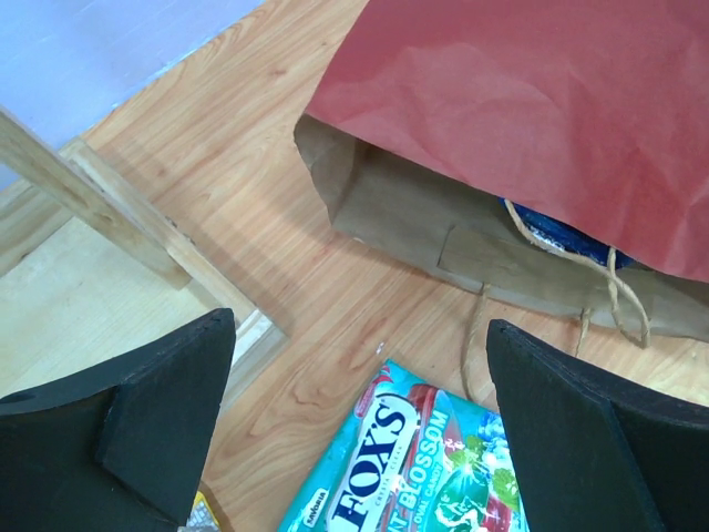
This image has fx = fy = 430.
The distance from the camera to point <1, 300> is 350 millimetres.
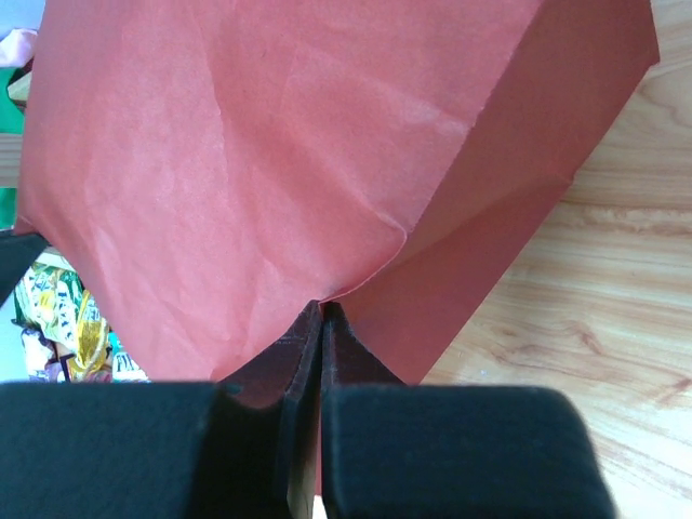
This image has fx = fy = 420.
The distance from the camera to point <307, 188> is 169 millimetres.
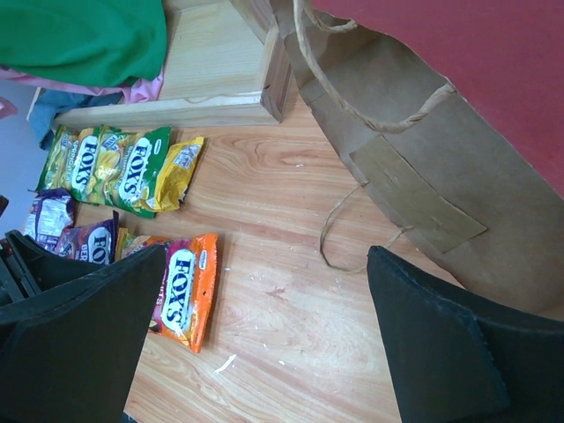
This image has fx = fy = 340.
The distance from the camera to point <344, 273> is 348 millimetres.
